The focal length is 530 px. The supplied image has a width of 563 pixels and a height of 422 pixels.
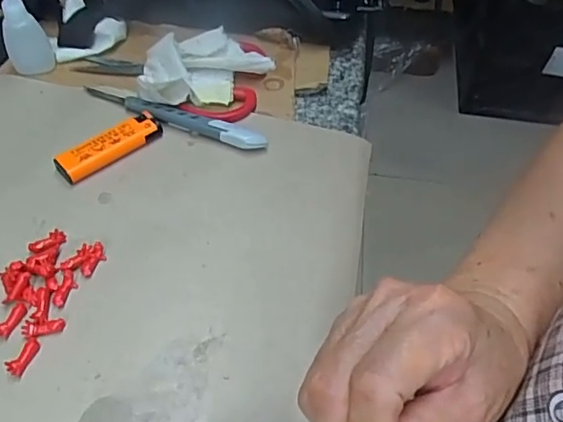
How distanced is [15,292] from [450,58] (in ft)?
5.223

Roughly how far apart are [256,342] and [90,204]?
0.504ft

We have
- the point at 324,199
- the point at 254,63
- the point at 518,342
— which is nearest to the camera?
the point at 518,342

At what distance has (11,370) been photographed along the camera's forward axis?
0.960 feet

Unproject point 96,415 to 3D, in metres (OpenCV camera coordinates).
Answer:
(-0.100, 0.111, 0.285)

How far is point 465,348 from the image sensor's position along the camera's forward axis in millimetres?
200

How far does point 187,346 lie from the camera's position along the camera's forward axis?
312 mm

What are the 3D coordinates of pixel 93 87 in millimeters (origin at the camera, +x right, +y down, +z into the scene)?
(-160, -105, 447)

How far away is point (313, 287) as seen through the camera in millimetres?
344

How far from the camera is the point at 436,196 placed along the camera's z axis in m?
1.430

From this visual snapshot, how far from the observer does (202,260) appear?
13.71 inches

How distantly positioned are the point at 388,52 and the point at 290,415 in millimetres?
1560

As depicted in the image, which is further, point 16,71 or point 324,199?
point 16,71

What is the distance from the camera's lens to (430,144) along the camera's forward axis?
1.631 metres

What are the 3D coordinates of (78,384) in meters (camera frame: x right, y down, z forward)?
(-0.113, 0.097, 0.294)

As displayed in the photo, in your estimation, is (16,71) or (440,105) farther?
(440,105)

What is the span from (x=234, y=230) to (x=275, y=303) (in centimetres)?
6.0

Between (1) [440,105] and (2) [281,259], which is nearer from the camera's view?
(2) [281,259]

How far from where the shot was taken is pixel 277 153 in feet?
1.345

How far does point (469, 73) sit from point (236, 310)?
4.876 feet

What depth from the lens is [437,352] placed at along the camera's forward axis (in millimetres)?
194

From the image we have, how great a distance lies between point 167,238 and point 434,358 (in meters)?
0.216

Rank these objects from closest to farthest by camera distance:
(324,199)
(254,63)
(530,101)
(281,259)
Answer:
(281,259), (324,199), (254,63), (530,101)
